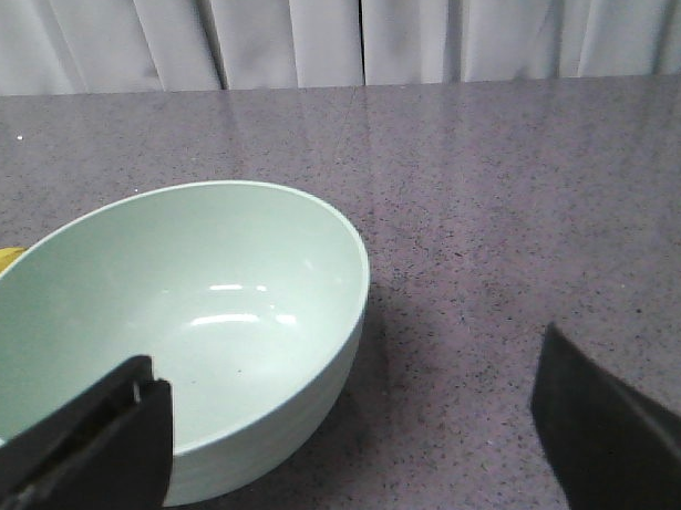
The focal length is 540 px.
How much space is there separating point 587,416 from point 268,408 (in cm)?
13.9

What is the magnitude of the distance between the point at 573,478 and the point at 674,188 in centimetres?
45.5

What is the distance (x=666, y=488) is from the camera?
72 millimetres

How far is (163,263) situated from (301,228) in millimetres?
97

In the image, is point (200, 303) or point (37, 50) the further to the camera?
point (37, 50)

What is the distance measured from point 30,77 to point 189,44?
10.13 inches

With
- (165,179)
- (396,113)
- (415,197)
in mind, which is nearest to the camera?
(415,197)

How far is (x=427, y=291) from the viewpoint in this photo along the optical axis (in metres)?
0.397

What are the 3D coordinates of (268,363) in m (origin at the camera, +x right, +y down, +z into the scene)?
(-0.045, 0.068, 0.344)

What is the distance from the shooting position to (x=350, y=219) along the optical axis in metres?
0.477

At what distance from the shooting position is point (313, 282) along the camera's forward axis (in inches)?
13.46

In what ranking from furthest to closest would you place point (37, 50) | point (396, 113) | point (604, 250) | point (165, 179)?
point (37, 50), point (396, 113), point (165, 179), point (604, 250)

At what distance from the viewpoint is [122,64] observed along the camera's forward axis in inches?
29.27

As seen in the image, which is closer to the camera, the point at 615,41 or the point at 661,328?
the point at 661,328

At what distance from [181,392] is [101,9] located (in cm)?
57.9

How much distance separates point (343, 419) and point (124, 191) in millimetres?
356

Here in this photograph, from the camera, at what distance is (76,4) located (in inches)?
27.46

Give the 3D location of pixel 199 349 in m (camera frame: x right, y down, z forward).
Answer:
(-0.091, 0.061, 0.356)

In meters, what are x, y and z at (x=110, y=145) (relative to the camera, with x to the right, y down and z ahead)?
(-0.269, -0.128, 0.637)

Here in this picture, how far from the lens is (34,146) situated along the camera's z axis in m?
0.653

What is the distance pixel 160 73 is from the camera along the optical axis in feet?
2.435

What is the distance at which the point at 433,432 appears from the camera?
0.308 meters

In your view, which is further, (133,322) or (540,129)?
(540,129)
